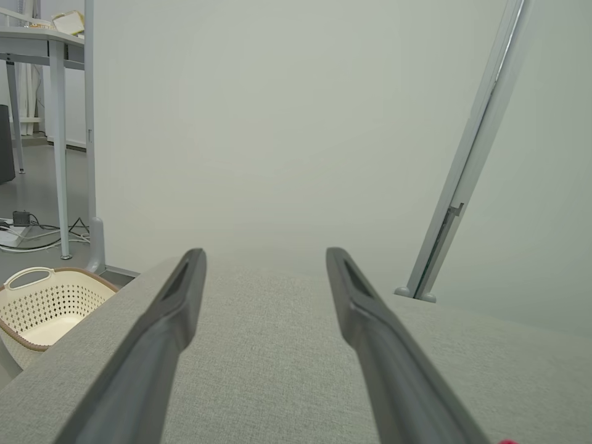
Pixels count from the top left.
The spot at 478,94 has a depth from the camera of 0.728 m.
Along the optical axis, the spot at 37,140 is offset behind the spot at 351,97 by 2.202 m.
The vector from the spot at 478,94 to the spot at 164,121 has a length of 0.792 m.
